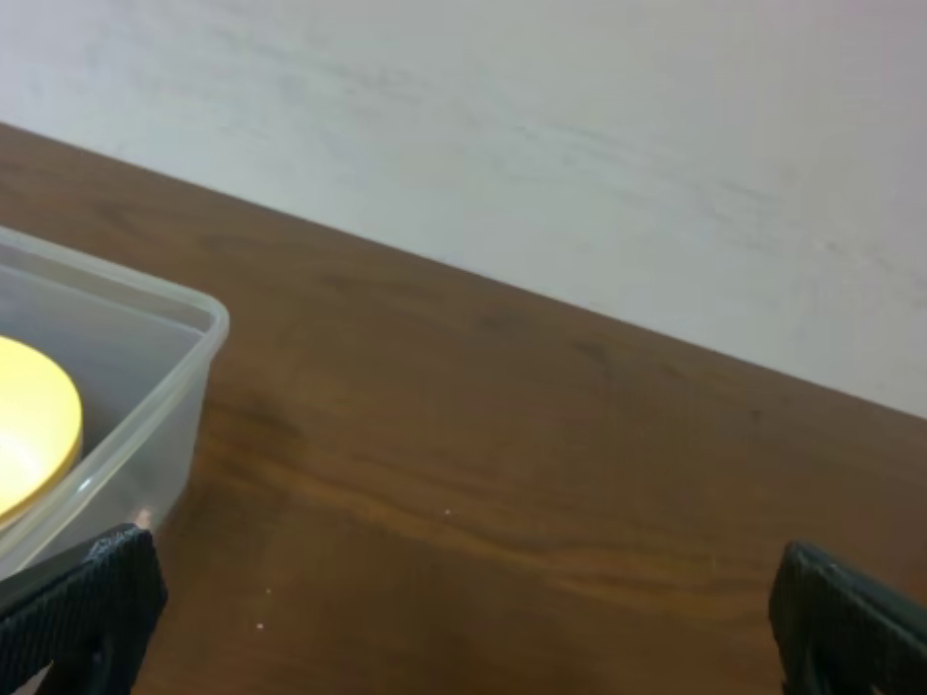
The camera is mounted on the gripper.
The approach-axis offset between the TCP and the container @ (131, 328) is eighteen centimetres.
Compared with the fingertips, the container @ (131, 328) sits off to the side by fourteen centimetres to the left.
